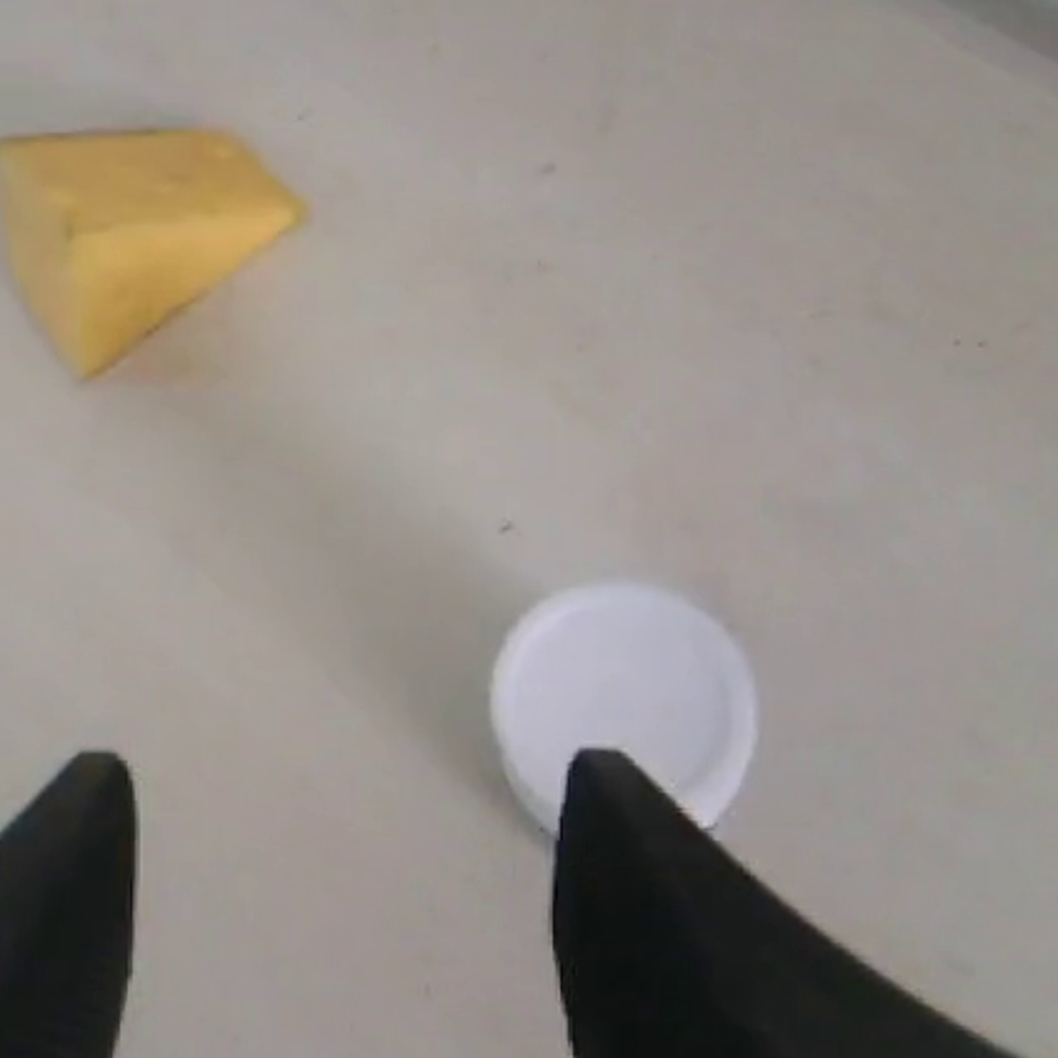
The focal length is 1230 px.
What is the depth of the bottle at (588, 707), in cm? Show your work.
Actual span ≈ 3.8 cm
Opposite edges: (491, 712), (759, 700)
Span in the image = √((759 - 491)² + (712 - 700)²) = 268 px
Distance from the camera = focal length × actual span / span in the image = 1230 × 3.8 / 268 = 17.4 cm
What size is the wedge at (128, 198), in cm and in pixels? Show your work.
Actual span ≈ 6.5 cm
Opposite edges: (18, 281), (219, 131)
Span in the image = √((219 - 18)² + (281 - 131)²) = 251 px
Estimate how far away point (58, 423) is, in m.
0.305
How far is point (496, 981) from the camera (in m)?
0.233
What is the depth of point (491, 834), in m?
0.243
